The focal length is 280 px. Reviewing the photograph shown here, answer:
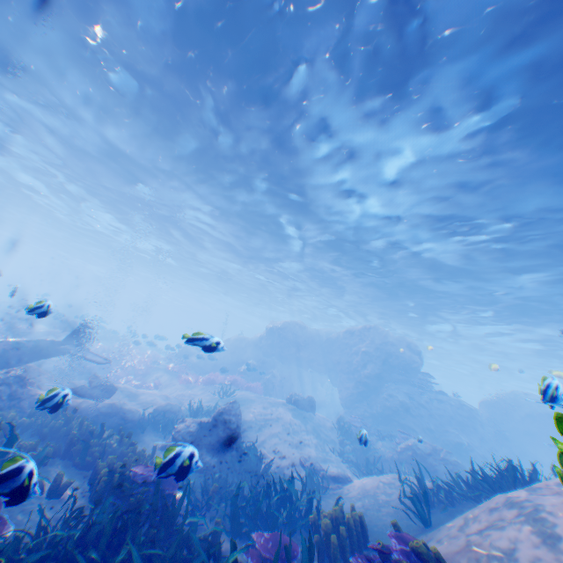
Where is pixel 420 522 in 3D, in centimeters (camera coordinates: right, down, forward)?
(340, 592, 690)

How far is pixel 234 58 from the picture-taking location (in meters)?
9.23

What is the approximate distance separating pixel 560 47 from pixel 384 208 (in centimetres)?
776

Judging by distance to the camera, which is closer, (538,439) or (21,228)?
(538,439)

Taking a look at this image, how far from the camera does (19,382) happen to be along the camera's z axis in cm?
906

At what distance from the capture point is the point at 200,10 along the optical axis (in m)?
8.23

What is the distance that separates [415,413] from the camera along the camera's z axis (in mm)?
19719

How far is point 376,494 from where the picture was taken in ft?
28.0

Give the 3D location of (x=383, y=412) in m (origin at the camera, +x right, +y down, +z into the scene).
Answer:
(7.39, 9.42, 20.30)

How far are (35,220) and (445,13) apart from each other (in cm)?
4481

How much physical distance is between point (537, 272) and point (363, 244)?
926 centimetres

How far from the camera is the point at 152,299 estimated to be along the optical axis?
3034 inches

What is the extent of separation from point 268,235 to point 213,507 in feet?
52.9

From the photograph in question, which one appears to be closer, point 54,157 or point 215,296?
point 54,157

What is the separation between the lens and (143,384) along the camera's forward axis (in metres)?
20.3

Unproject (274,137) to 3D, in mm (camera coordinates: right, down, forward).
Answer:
(-315, -6063, 11867)

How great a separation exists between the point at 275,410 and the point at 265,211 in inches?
469

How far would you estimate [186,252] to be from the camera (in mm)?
29906

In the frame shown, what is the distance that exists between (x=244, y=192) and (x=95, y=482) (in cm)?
1399

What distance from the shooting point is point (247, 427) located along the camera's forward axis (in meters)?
14.2

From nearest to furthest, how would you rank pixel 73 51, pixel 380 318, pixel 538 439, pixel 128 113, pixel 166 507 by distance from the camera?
pixel 166 507 < pixel 73 51 < pixel 128 113 < pixel 538 439 < pixel 380 318

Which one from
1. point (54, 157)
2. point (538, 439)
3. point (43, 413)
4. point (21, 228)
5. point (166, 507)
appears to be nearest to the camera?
point (166, 507)

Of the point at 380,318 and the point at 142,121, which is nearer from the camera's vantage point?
the point at 142,121
